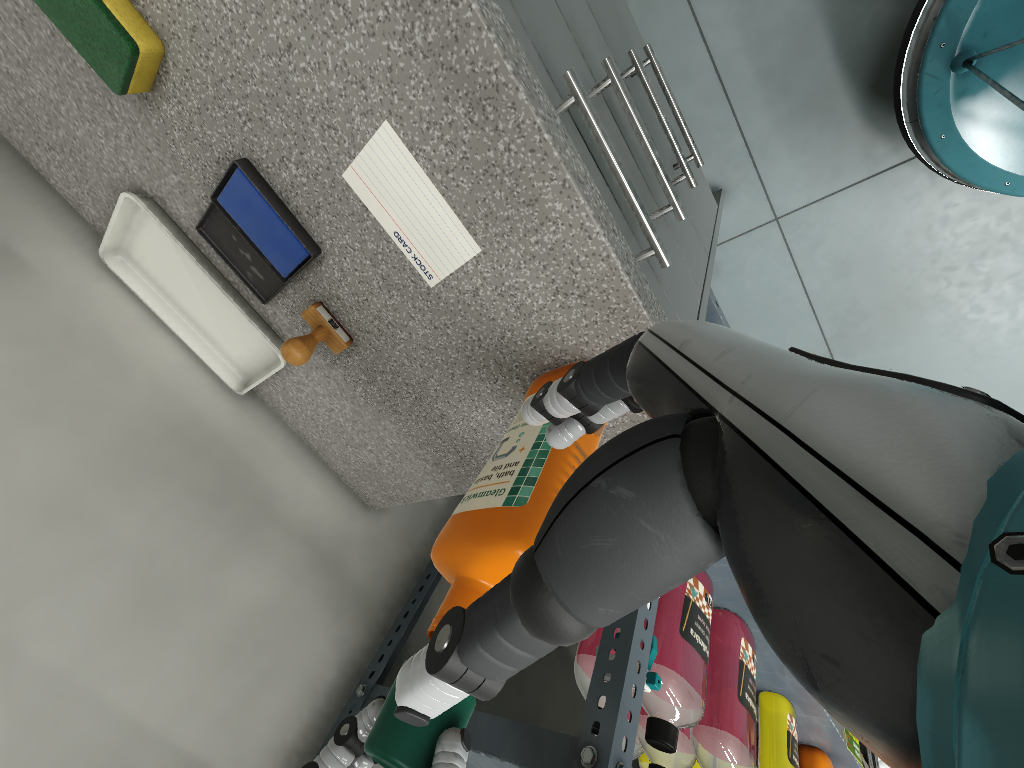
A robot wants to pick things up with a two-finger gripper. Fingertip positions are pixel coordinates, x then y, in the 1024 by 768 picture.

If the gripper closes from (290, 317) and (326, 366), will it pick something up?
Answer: Yes

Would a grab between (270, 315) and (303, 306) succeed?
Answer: No

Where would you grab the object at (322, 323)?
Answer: [[287, 319], [322, 366]]

